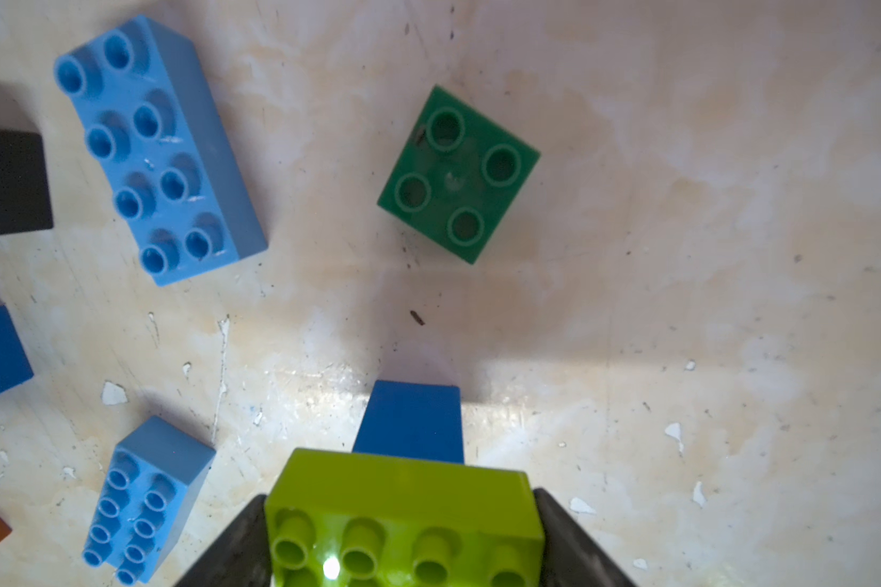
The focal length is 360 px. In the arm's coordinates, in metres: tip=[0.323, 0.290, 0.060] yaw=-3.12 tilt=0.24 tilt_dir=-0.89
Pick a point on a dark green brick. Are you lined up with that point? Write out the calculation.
Dark green brick: at (450, 198)
Going straight down, the gripper lands at: (401, 514)
Error right in the picture ≈ 0.010 m
Error up in the picture ≈ 0.075 m
Picture right, in the arm's axes = (cos(yaw), sin(yaw)) = (cos(-3.12), sin(-3.12)) = (-1.000, -0.022)
Picture up, in the arm's axes = (-sin(yaw), cos(yaw)) = (0.022, -1.000)
Move = error right · picture right + error up · picture up = 0.010 · (-1.000, -0.022) + 0.075 · (0.022, -1.000) = (-0.008, -0.075) m
New position = tip + move = (0.323, 0.290) + (-0.008, -0.075) = (0.315, 0.215) m
Length of the move = √((-0.008)² + (-0.075)²) = 0.075 m
Lined up (within 0.02 m)? 0.075 ≥ 0.02, so no
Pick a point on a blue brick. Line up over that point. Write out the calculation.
Blue brick: at (130, 78)
Going straight down, the gripper lands at: (401, 514)
Error right in the picture ≈ -0.078 m
Error up in the picture ≈ 0.105 m
Picture right, in the arm's axes = (cos(yaw), sin(yaw)) = (cos(-3.12), sin(-3.12)) = (-1.000, -0.022)
Picture up, in the arm's axes = (-sin(yaw), cos(yaw)) = (0.022, -1.000)
Move = error right · picture right + error up · picture up = -0.078 · (-1.000, -0.022) + 0.105 · (0.022, -1.000) = (0.080, -0.103) m
New position = tip + move = (0.323, 0.290) + (0.080, -0.103) = (0.403, 0.187) m
Length of the move = √(0.080² + (-0.103)²) = 0.130 m
Lined up before the move (within 0.02 m)? 0.130 ≥ 0.02, so no
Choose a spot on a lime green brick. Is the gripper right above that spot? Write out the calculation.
Lime green brick: at (429, 536)
Going straight down, the gripper lands at: (401, 514)
Error right in the picture ≈ 0.008 m
Error up in the picture ≈ 0.007 m, ignoring height (the point only appears below the landing spot because of the viewpoint)
Picture right, in the arm's axes = (cos(yaw), sin(yaw)) = (cos(-3.12), sin(-3.12)) = (-1.000, -0.022)
Picture up, in the arm's axes = (-sin(yaw), cos(yaw)) = (0.022, -1.000)
Move = error right · picture right + error up · picture up = 0.008 · (-1.000, -0.022) + 0.007 · (0.022, -1.000) = (-0.008, -0.007) m
New position = tip + move = (0.323, 0.290) + (-0.008, -0.007) = (0.315, 0.283) m
Length of the move = √((-0.008)² + (-0.007)²) = 0.011 m
Lined up (within 0.02 m)? 0.011 < 0.02, so yes
